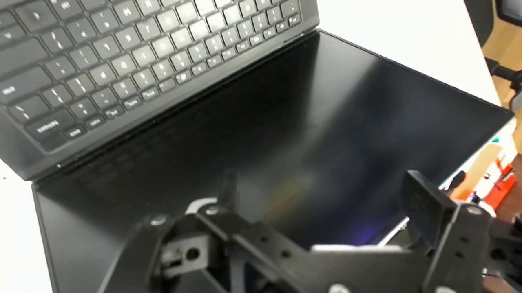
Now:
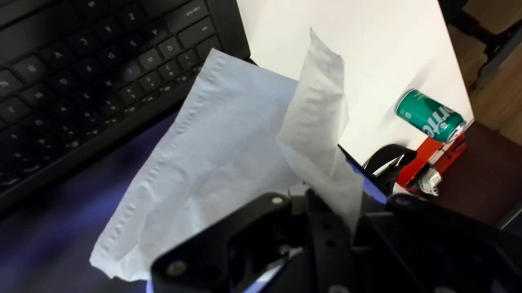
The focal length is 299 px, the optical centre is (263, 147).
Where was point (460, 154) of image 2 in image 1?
[509, 189]
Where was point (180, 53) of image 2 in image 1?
[269, 8]
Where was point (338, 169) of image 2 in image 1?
moved
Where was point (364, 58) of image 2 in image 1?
[408, 54]
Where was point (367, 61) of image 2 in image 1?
[411, 58]
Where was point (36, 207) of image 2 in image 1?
[145, 133]
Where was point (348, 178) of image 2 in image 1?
moved
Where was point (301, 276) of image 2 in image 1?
on the gripper
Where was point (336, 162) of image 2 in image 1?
moved
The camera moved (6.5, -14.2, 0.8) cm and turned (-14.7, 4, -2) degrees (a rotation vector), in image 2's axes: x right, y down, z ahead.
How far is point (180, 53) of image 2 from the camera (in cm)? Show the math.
Match in image 1: (269, 8)
Lens distortion: small
Without the rotation = (269, 8) rotated by (14.7, -4, 2) degrees = (254, -101)
Parallax in y = -101 − 53 = -154 px
Pixels from centre = -101 − 147 = -248 px
Depth = (focal length × move down − pixels from centre × move ahead) ÷ parallax = (299 × (-14.2) − (-248) × 0.8) ÷ (-154) = (-4245.8 − (-198.4)) ÷ (-154) = -4047.4 ÷ (-154) = 26.3 cm
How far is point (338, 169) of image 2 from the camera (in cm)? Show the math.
Match in image 1: it moved, so can't triangulate
Depth by eye ≈ 14.0 cm
